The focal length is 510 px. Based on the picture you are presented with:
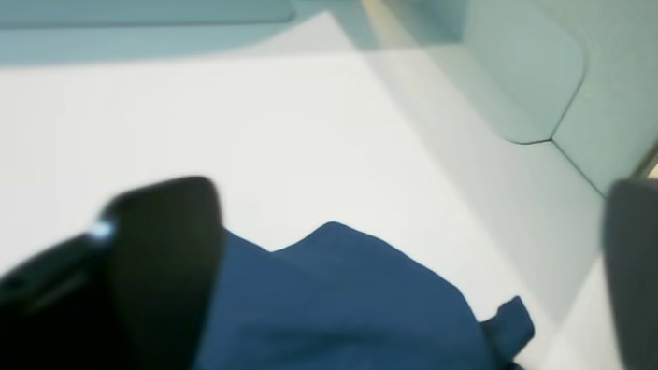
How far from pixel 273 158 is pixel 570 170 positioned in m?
0.267

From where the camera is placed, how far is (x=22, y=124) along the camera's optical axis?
0.424m

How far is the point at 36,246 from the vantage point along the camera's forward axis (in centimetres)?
34.6

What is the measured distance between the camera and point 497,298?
33.6 centimetres

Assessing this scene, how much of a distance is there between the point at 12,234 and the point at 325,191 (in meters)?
0.202

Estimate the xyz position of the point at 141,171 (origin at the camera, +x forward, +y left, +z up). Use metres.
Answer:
(0.401, 0.133, 0.008)

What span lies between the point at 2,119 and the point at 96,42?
0.395 ft

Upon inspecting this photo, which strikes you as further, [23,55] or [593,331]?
[23,55]

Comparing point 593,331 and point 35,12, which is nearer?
point 593,331

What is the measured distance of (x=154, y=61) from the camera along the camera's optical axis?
0.503 metres

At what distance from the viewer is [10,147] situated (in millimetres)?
407

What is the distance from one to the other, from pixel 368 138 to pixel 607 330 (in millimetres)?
251

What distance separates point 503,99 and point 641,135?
16.0 centimetres

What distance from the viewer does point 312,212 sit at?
38.6 cm

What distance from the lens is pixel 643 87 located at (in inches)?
15.18

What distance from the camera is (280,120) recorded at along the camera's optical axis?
46.5 cm

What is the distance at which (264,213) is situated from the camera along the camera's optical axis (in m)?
0.383

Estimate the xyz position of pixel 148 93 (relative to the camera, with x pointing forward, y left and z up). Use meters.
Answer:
(0.468, 0.147, 0.074)

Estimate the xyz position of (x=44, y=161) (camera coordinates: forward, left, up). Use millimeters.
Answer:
(400, 196, 14)

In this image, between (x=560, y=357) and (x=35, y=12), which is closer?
(x=560, y=357)

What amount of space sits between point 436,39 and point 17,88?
1.334ft
